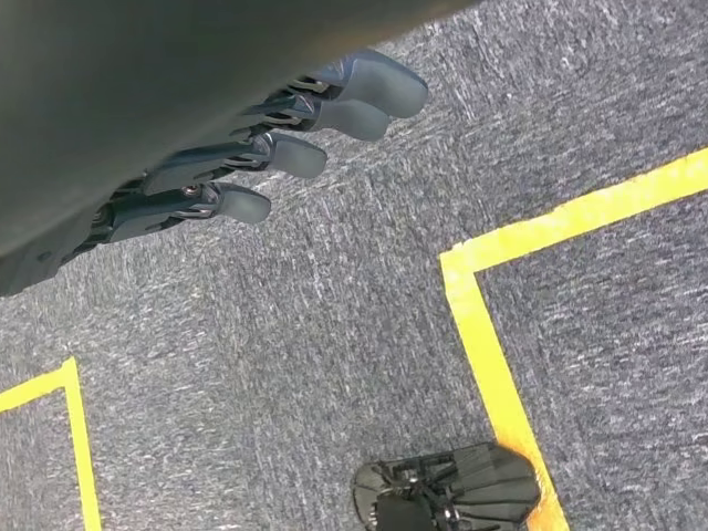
does the spot at pixel x=424, y=149 sit closer to the lens than the spot at pixel x=155, y=311 does Answer: yes
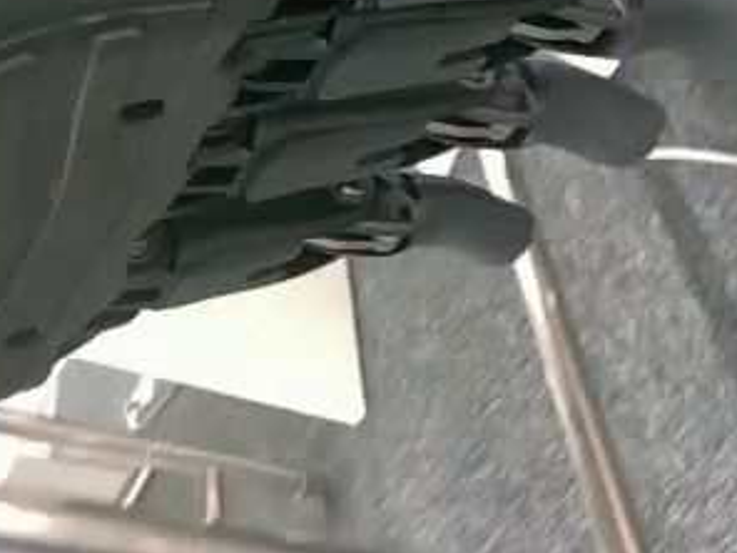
does the spot at pixel x=514, y=389 sit closer to the lens than the spot at pixel x=710, y=123 does Answer: no
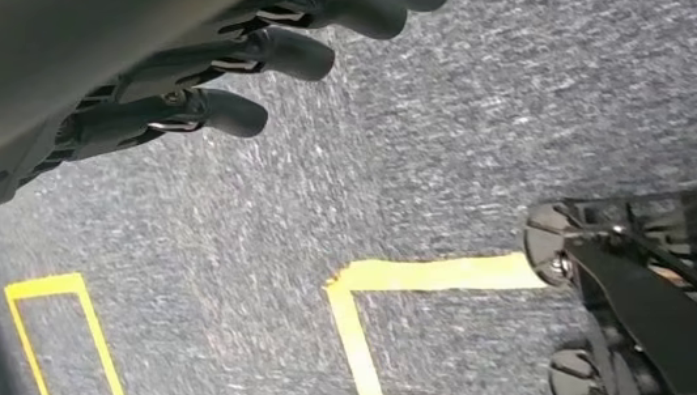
does the spot at pixel x=182, y=212 sit closer to the lens than the spot at pixel x=555, y=1 does Answer: no
